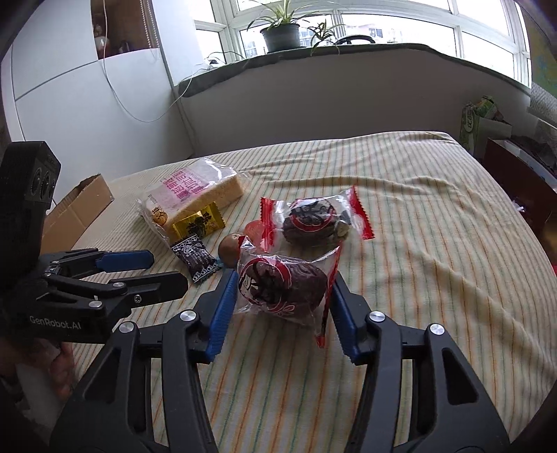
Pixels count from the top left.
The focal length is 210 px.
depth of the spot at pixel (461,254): 12 cm.
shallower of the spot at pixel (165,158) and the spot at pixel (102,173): The spot at pixel (102,173).
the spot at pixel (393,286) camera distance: 12 cm.
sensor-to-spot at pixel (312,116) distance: 66 cm.
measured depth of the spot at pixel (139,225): 25 cm.
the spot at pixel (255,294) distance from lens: 11 cm.
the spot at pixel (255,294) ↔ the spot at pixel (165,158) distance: 78 cm.
